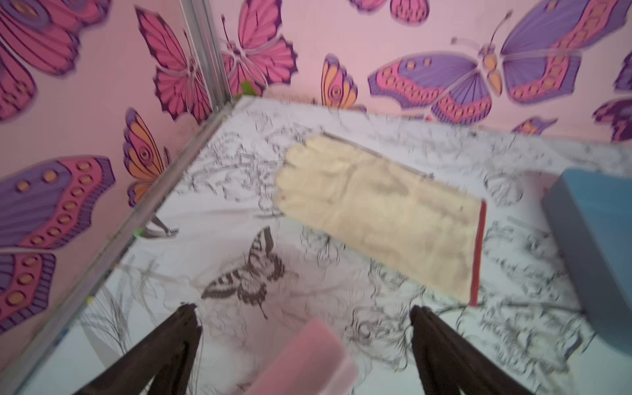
Along the gripper's pointing direction, the worn beige glove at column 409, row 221 lies ahead of the fingertips by fourteen centimetres.
For the fingers to line up with the worn beige glove, the hand should shift eleven centimetres right.
